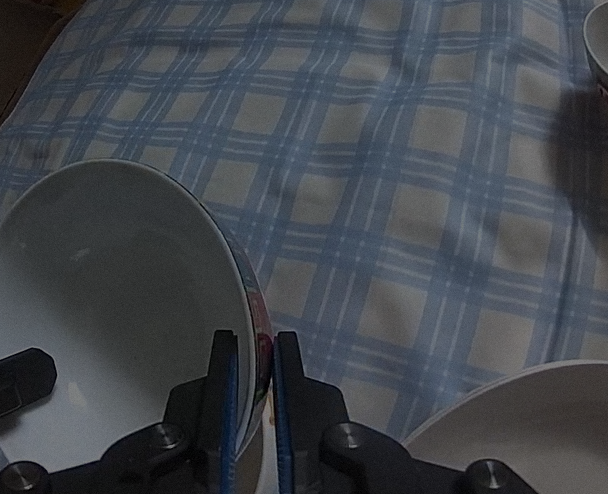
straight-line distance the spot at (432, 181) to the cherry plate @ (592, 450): 15.9 cm
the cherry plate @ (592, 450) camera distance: 17.1 cm
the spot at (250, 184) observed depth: 27.2 cm
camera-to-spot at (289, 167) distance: 26.9 cm
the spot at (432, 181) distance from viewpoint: 23.4 cm
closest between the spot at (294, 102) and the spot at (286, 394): The spot at (286, 394)
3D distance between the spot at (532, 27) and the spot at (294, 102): 17.0 cm
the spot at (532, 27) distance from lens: 25.7 cm
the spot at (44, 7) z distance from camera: 90.5 cm
